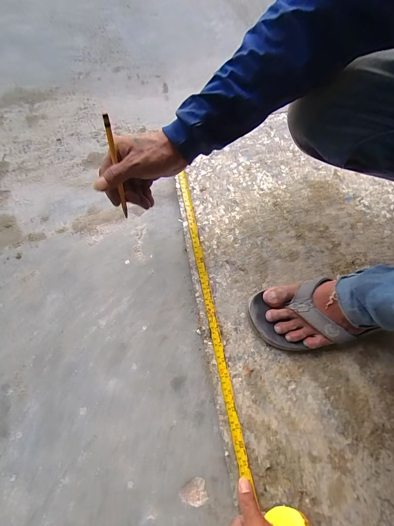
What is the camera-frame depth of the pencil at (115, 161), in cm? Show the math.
Edge pixels: (104, 112), (127, 218)
Actual size across the view: about 14.4 cm
Size in the image = sqrt((127 - 104)^2 + (218 - 112)^2) = 108 px
Focal length: about 270 px
Distance = focal length * actual size / size in the image = 270 * 14.4 / 108 = 36.0 cm
